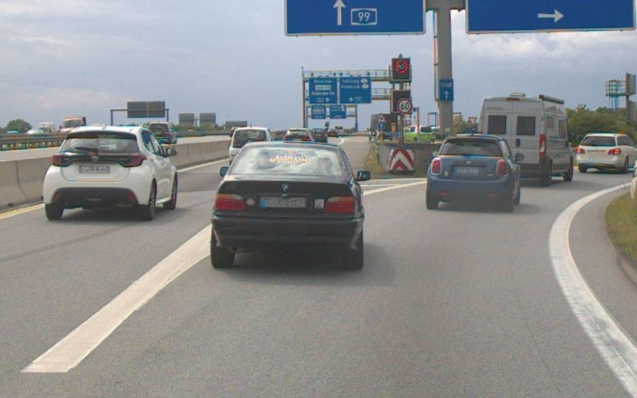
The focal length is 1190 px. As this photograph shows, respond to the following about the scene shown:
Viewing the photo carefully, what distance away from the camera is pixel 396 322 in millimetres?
9492

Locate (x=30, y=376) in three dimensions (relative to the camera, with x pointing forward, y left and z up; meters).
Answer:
(7.48, 1.78, -1.04)

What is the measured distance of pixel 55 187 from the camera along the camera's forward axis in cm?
1809

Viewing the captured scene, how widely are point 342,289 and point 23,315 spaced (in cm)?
317

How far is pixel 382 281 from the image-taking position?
475 inches

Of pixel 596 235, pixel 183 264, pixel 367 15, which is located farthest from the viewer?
pixel 367 15

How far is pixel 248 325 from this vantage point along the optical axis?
9399 millimetres

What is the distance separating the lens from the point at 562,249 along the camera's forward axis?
15.5 metres

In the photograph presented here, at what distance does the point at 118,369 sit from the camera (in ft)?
24.9

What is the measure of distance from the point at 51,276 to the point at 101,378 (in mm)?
5206

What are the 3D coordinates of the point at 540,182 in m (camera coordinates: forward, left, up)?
(33.64, -6.33, 0.44)

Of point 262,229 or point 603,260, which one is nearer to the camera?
point 262,229

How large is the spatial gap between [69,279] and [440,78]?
39914 millimetres

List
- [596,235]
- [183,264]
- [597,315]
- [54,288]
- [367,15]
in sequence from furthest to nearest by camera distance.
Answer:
[367,15] > [596,235] > [183,264] > [54,288] > [597,315]

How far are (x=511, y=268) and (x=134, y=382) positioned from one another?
22.6 feet

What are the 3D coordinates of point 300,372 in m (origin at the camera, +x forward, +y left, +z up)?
(7.62, 0.12, -1.05)

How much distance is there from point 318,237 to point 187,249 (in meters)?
3.48

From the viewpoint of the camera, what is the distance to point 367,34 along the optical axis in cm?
4853

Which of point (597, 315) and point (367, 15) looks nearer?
point (597, 315)

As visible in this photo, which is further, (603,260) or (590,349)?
(603,260)

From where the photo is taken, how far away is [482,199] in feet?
74.6

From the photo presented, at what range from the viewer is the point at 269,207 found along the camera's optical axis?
1182 centimetres

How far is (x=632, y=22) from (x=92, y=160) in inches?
1375
